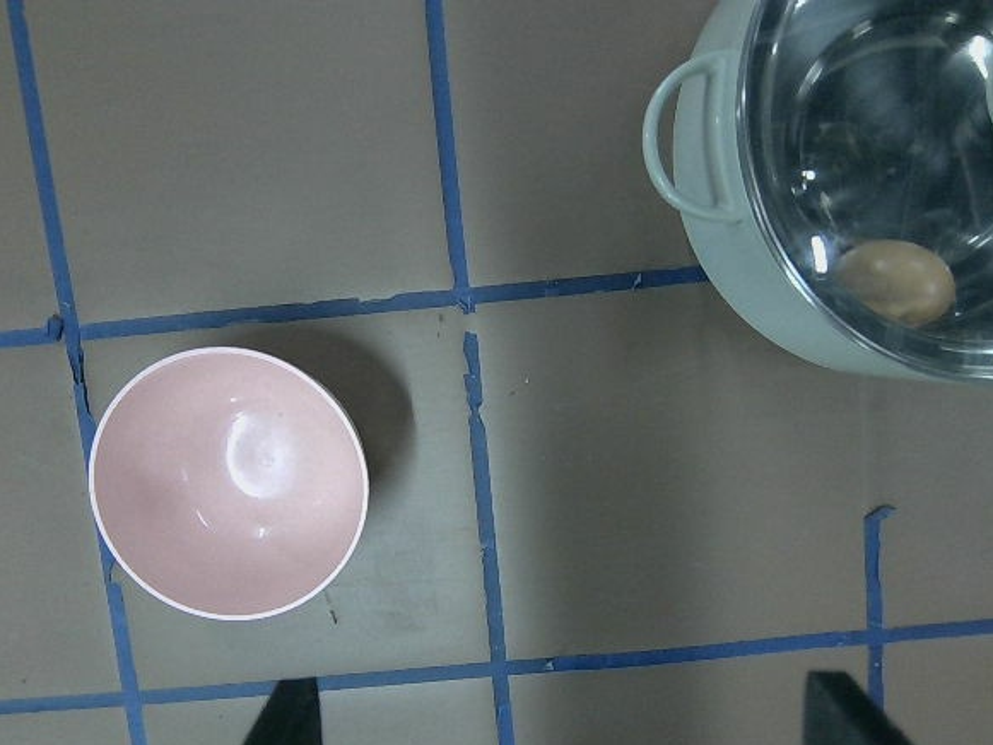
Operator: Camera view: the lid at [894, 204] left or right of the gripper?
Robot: To line up with the lid at [894, 204], the gripper must shift right.
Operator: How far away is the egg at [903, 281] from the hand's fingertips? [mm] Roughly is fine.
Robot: Right now, the egg at [903, 281] is 315 mm from the gripper tips.
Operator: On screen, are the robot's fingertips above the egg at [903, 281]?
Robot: No.
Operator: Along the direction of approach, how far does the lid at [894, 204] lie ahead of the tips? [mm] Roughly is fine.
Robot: Counting only the direction the gripper points, the lid at [894, 204] is ahead of the jaw tips by 272 mm.
